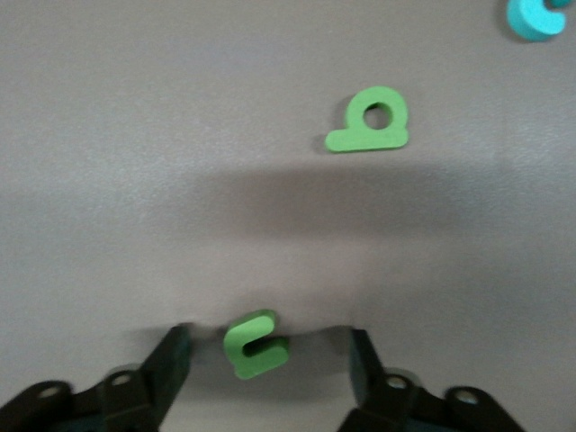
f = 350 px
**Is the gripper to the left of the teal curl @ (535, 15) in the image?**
Yes

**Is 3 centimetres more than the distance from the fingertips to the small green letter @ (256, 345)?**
Yes

